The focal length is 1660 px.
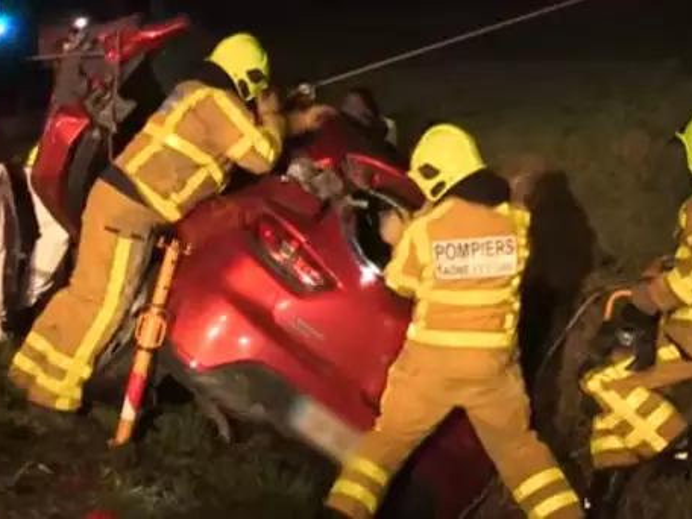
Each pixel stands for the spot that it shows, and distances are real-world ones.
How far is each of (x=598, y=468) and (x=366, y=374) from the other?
3.54ft

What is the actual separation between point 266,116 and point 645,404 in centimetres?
186

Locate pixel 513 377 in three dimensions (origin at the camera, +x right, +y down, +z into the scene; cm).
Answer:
(61, 43, 602)

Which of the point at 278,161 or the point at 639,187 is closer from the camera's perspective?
the point at 278,161

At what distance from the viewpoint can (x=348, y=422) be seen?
6.16 meters

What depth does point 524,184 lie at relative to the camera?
30.7ft

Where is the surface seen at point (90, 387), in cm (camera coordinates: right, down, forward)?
(-106, 53, 690)

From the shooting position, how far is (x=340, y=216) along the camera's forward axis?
6.28m

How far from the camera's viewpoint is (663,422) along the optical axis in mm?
6447

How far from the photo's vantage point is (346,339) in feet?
20.3

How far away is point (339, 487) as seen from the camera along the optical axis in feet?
19.8

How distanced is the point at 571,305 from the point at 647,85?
3.61 meters

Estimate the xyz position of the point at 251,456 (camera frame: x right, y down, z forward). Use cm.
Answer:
(-38, 78, 658)

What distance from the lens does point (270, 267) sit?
6243 mm

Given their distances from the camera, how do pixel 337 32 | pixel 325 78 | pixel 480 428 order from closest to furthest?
1. pixel 480 428
2. pixel 325 78
3. pixel 337 32

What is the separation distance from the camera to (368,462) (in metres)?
6.02

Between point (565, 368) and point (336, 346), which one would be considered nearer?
point (336, 346)

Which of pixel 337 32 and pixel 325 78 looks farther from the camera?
pixel 337 32

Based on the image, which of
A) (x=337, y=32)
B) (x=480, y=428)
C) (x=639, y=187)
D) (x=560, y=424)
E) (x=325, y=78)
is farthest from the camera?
(x=337, y=32)

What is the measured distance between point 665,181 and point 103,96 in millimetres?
4001

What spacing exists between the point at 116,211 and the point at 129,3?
5165 millimetres

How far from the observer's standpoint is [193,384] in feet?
20.6

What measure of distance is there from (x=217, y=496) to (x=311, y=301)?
2.77ft
